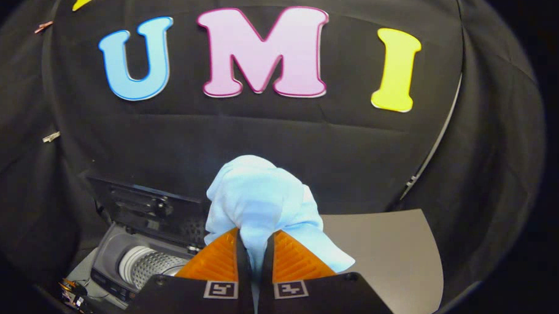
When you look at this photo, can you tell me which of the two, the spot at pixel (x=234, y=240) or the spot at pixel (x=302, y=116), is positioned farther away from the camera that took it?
the spot at pixel (x=302, y=116)
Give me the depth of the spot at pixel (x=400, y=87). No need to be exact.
about 50 cm
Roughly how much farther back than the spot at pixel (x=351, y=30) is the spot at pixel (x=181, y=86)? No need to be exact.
about 10 cm
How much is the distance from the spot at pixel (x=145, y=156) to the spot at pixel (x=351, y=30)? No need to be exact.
about 87 cm
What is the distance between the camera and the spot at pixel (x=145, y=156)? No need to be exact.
about 66 cm
